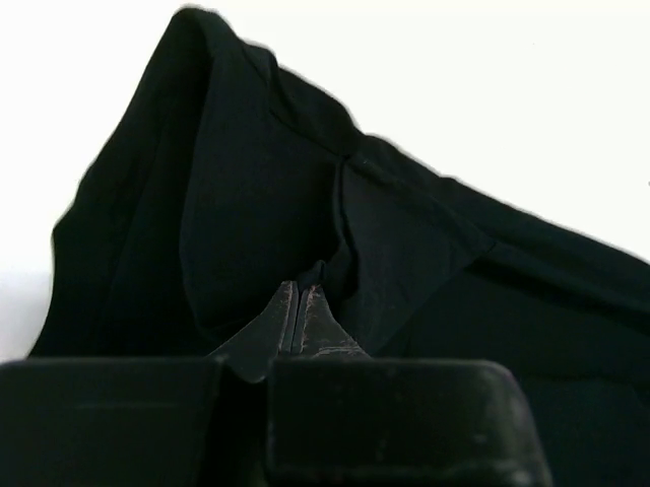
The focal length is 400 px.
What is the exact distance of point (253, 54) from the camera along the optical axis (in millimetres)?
256

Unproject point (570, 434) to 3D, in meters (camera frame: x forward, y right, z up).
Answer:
(0.366, 0.235, -0.174)

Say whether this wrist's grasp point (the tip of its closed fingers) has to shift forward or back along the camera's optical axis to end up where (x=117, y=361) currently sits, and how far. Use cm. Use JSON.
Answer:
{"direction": "back", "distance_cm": 11.5}

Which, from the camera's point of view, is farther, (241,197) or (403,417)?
(241,197)

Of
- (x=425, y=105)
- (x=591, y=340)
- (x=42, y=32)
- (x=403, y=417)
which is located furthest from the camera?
(x=591, y=340)

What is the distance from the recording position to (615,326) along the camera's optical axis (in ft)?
1.231

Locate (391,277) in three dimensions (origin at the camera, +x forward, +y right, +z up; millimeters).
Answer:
(283, 53, -21)

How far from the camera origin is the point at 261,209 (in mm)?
257

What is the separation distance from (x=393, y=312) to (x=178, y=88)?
0.674ft

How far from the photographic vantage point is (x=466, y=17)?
32.1 centimetres

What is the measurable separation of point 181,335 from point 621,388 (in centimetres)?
41.0

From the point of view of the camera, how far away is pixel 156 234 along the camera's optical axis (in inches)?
9.49

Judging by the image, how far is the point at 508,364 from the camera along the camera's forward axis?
13.31 inches

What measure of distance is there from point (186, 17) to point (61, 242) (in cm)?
15.4

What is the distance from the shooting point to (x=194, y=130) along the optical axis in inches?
9.70

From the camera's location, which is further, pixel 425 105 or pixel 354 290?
pixel 425 105

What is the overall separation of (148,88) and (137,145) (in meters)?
0.034

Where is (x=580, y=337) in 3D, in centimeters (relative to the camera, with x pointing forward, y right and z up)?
(36.2, 24.1, -8.3)

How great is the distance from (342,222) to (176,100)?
131 millimetres

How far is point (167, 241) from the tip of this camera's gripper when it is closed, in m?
0.129

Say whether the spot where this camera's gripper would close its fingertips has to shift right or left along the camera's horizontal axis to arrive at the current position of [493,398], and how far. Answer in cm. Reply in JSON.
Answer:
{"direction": "right", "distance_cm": 1.9}

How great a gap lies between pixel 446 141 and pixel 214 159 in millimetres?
184

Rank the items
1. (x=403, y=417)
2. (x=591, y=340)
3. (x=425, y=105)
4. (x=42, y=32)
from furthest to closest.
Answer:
(x=591, y=340), (x=425, y=105), (x=42, y=32), (x=403, y=417)

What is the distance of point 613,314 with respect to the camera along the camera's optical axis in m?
0.371

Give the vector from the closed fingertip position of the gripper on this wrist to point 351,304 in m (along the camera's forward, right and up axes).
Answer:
(0.110, 0.028, -0.021)

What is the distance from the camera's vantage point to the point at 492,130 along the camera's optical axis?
335 millimetres

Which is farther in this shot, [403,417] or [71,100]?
[71,100]
